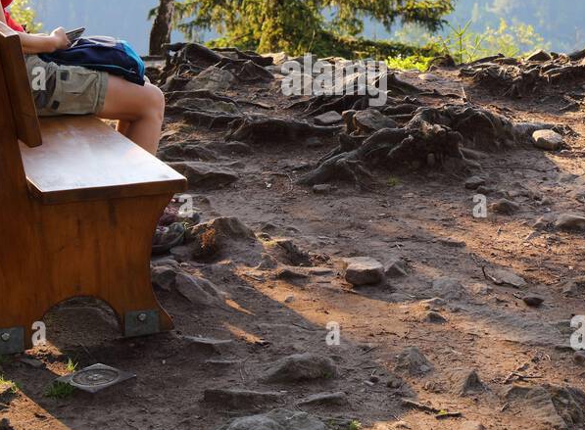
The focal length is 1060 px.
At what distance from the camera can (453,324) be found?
429 centimetres

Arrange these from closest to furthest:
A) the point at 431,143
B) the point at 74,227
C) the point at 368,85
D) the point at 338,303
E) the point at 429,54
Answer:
the point at 74,227, the point at 338,303, the point at 431,143, the point at 368,85, the point at 429,54

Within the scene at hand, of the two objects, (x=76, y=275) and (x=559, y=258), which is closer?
(x=76, y=275)

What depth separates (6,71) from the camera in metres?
3.66

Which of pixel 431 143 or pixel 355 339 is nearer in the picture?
pixel 355 339

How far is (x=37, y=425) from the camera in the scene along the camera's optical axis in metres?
3.38

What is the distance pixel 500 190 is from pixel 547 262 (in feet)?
3.54

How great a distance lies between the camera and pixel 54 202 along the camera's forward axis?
12.1ft

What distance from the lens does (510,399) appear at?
360cm

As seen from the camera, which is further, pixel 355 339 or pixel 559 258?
pixel 559 258

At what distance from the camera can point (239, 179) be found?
6229mm

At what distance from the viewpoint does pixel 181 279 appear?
4.46 meters

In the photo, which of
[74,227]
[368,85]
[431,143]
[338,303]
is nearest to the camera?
[74,227]

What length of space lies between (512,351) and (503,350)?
0.04 metres

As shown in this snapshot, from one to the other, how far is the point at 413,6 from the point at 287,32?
2.87m

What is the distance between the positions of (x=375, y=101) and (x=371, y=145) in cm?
91

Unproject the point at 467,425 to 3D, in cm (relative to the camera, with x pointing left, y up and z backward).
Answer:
(-56, -67, -342)

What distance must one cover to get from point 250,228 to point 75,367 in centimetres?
168

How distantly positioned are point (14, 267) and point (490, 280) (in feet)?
7.01

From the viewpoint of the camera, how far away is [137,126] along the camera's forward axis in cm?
467

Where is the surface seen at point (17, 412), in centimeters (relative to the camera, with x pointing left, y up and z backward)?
(87, -62, -347)

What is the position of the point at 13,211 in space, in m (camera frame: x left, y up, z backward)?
(0.97, 0.02, -3.73)

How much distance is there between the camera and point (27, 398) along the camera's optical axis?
140 inches
